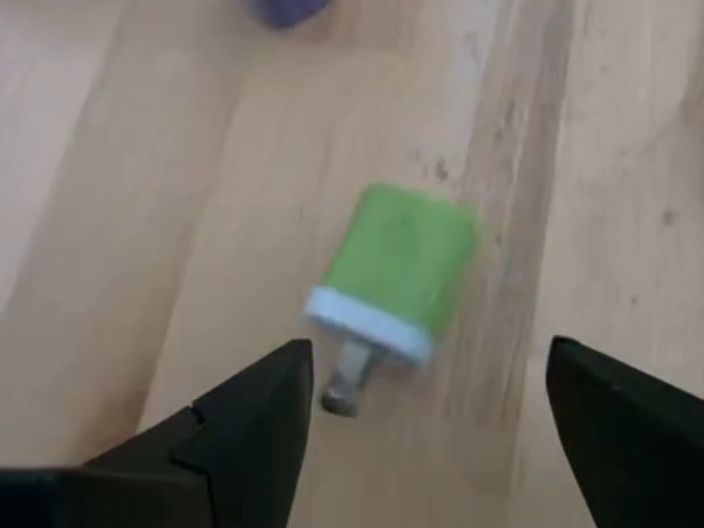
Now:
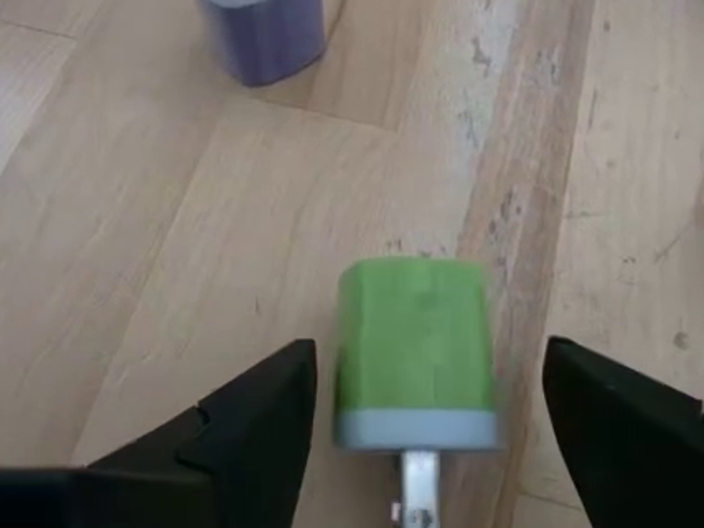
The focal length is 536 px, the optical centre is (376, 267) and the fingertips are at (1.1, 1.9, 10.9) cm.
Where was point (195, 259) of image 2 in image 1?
[243, 184]
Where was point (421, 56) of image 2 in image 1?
out of view
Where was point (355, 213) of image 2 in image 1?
[376, 132]
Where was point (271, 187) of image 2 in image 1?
[303, 116]
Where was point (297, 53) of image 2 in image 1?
out of view
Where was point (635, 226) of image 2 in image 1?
[627, 124]
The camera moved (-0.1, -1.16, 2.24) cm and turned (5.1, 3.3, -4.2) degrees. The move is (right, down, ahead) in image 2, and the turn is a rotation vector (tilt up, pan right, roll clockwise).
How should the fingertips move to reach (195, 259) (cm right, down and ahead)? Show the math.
Same point in image 1: (243, 184)
Lens distortion: small
Corrected for the turn = (243, 184) rotated by (-5.1, -3.3, 4.2) degrees = (216, 221)
Disparity in y = 221 - 259 = -38 px
Pixels from centre = 221 - 267 = -46 px
Depth = (focal length * move down - pixels from centre * move ahead) / disparity = (536 * (-1.16) - (-46) * 2.24) / (-38) = (-621.76 - (-103.04)) / (-38) = -518.72 / (-38) = 13.7 cm
Right of the camera = (x - centre x) * depth / focal length = (195 - 376) * 13.7 / 536 = -4.6 cm
Down from the camera = (y - centre y) * depth / focal length = (259 - 267) * 13.7 / 536 = -0.2 cm
From the fingertips = (right, down, depth) - fingertips = (-4.6, -0.2, 13.7) - (1.1, 1.9, 10.9) = (-5.7, -2.1, 2.8) cm
Between the fingers? no
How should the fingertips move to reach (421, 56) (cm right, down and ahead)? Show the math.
Same point in image 1: out of view, so can't triangulate
Depth ≈ 15.1 cm
Right of the camera = (x - centre x) * depth / focal length = (421 - 376) * 15.1 / 536 = 1.3 cm
Down from the camera = (y - centre y) * depth / focal length = (56 - 267) * 15.1 / 536 = -5.9 cm
From the fingertips = (right, down, depth) - fingertips = (1.3, -5.9, 15.1) - (1.1, 1.9, 10.9) = (0.2, -7.8, 4.2) cm
Between the fingers? no
